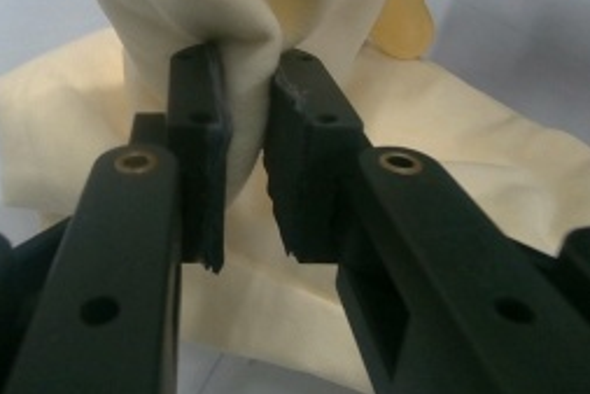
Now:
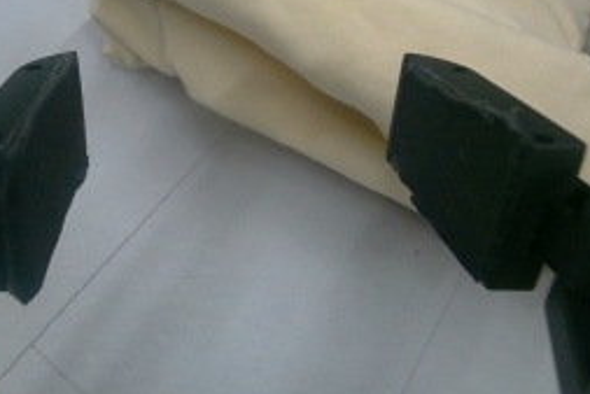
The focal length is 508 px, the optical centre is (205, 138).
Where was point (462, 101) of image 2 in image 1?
on the gripper
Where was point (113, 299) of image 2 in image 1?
out of view
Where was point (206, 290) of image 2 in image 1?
out of view
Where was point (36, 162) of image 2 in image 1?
on the gripper
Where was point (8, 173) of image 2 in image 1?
on the gripper
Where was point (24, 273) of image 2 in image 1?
on the gripper
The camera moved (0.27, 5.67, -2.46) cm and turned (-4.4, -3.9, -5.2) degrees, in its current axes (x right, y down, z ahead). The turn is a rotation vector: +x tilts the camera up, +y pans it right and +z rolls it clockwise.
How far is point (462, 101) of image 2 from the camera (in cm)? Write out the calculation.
Match in image 1: it moves with the camera, so can't triangulate
Estimated depth ≈ 8.7 cm
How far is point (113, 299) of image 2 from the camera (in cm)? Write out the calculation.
Match in image 1: out of view, so can't triangulate
Estimated depth ≈ 15.1 cm
